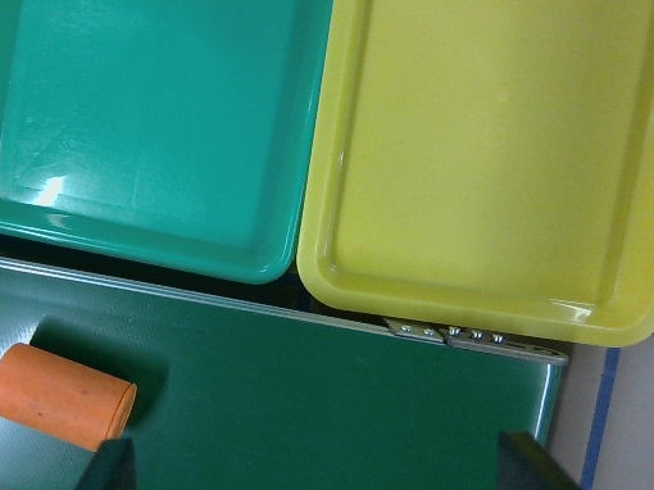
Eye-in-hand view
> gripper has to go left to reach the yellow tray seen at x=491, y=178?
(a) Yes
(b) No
b
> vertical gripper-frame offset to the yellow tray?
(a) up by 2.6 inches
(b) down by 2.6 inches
a
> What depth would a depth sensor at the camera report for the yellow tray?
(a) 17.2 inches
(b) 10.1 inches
a
